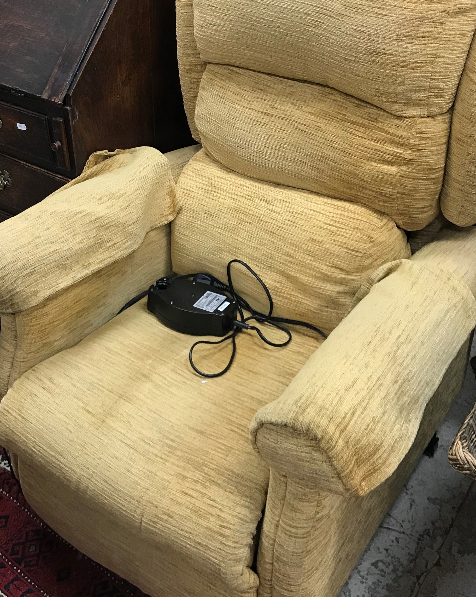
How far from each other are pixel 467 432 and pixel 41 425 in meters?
0.66

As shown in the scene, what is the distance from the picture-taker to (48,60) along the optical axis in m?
1.23

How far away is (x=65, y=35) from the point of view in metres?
1.23

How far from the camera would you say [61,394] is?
1.08 meters

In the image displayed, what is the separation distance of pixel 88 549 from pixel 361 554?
1.60 ft

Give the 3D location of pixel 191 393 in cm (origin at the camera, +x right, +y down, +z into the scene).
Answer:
(-8, 15, 108)

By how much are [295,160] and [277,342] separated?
332 millimetres

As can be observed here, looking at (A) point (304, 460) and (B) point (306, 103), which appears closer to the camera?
(A) point (304, 460)

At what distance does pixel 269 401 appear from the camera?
1.08 meters

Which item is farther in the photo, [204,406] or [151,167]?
[151,167]

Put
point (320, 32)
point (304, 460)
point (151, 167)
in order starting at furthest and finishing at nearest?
point (151, 167) → point (320, 32) → point (304, 460)

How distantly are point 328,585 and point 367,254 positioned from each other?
21.0 inches

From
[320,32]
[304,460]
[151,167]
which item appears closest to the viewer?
[304,460]

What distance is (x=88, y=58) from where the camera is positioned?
3.95ft

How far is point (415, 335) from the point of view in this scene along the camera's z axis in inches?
35.7

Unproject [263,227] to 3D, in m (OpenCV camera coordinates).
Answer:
(0.05, -0.13, 1.22)

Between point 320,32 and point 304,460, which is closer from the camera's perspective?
point 304,460

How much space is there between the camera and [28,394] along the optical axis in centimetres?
109

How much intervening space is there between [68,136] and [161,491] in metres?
0.69

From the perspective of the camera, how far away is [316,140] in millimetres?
1145

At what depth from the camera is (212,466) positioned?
96cm

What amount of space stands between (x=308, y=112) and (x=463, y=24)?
29 centimetres

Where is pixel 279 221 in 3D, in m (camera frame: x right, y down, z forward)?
(0.08, -0.14, 1.21)
